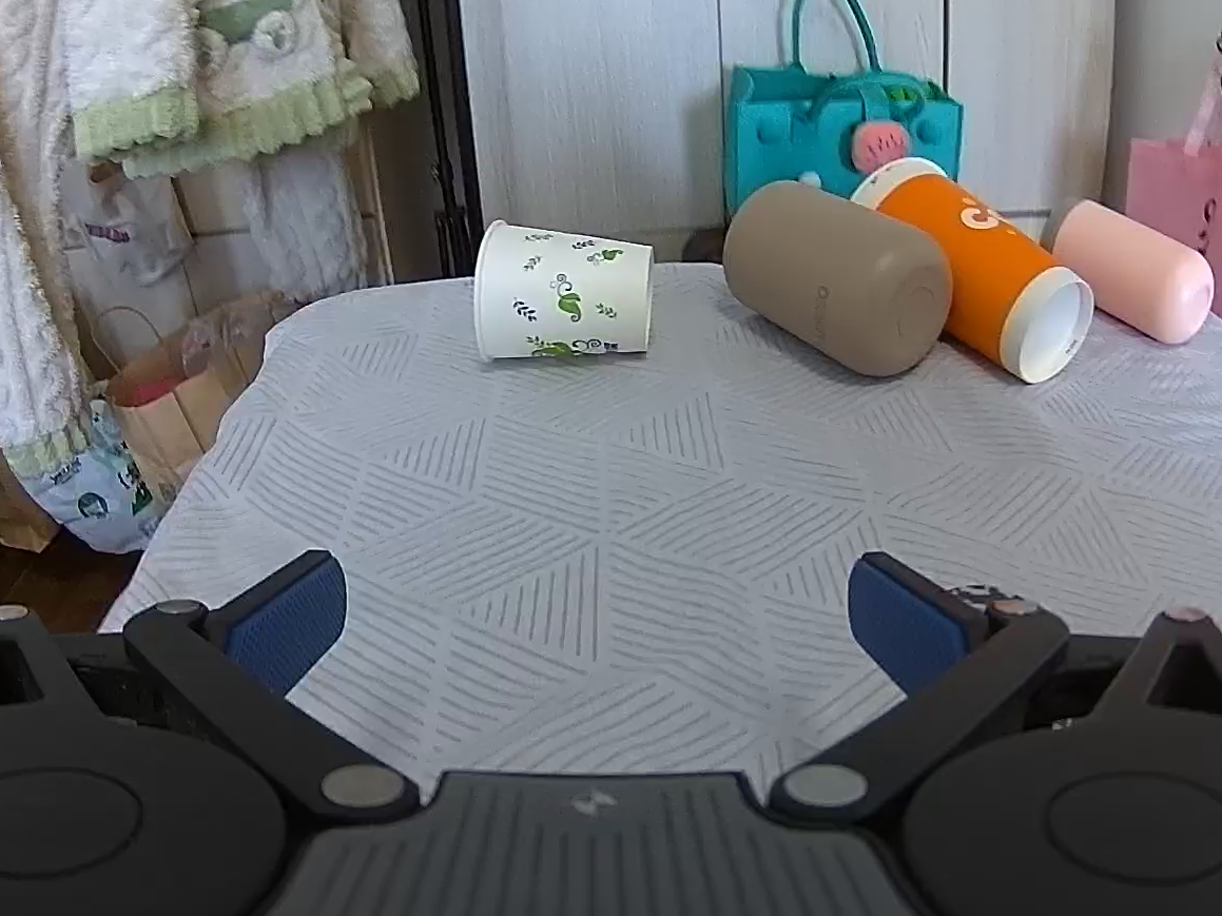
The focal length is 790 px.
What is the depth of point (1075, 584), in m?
0.234
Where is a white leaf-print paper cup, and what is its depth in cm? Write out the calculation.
Location: (561, 291)
Edges: (473, 291), (652, 298)
Size in the image = sqrt((652 - 473)^2 + (298 - 291)^2) = 179 px
Real size: about 8.4 cm
Depth = focal length * real size / size in the image = 790 * 8.4 / 179 = 37.1 cm
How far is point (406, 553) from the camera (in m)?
0.276
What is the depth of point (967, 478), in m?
0.293
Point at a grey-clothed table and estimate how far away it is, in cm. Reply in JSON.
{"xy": [685, 484], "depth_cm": 30.5}
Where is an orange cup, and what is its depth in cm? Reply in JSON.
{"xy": [981, 268], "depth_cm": 35.5}
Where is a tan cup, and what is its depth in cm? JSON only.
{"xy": [838, 291], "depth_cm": 34.4}
